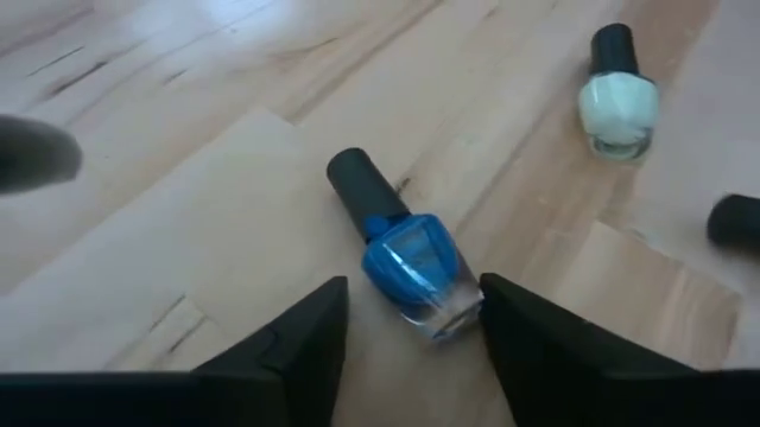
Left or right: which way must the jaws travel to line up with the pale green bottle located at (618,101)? Right.
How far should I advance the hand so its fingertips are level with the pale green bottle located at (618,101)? 4.7 centimeters.
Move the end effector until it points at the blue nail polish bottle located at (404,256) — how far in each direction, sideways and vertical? Left by 0.5 centimeters / up by 1.3 centimeters.
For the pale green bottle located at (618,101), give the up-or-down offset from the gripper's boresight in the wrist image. Up by 4.8 centimeters.
